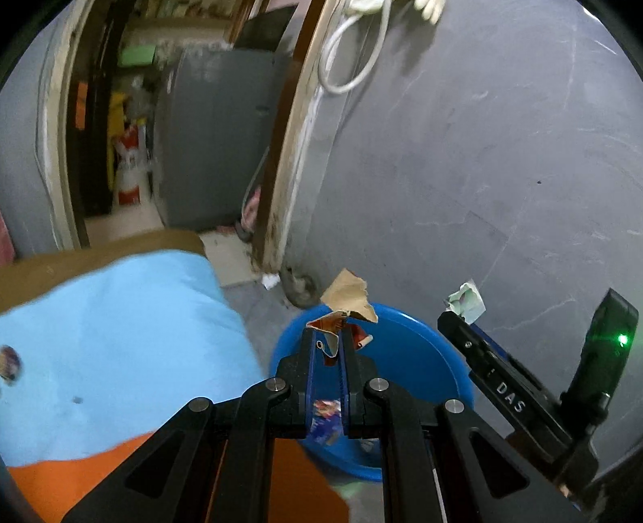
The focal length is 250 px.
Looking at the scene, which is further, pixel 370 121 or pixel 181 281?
pixel 370 121

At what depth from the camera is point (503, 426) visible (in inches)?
16.45

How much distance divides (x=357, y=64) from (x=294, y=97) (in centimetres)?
22.6

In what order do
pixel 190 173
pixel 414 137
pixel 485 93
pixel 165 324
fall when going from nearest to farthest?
pixel 165 324, pixel 485 93, pixel 414 137, pixel 190 173

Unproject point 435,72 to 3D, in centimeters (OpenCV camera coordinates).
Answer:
(27.6, -46.8, 43.2)

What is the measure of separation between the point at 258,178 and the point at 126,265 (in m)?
0.996

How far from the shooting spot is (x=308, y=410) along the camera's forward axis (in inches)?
2.63

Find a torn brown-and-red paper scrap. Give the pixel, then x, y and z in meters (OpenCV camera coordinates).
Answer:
(349,298), at (0.016, 0.022, 0.145)

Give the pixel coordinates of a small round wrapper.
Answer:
(8,358)

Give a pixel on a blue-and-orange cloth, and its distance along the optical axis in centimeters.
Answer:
(119, 331), 12.3 centimeters

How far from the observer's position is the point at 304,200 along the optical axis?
2.797ft

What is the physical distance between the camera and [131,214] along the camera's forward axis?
1.078 metres

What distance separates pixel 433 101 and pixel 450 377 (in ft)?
1.929

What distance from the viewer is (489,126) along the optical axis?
1.257ft

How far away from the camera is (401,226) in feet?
2.058

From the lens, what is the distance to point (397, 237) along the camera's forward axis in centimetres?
64.5

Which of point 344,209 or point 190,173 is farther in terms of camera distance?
point 190,173

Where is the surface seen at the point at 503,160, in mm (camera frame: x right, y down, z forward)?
(375, -214, 382)

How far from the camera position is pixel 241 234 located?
3.741ft

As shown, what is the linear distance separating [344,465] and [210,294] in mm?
189
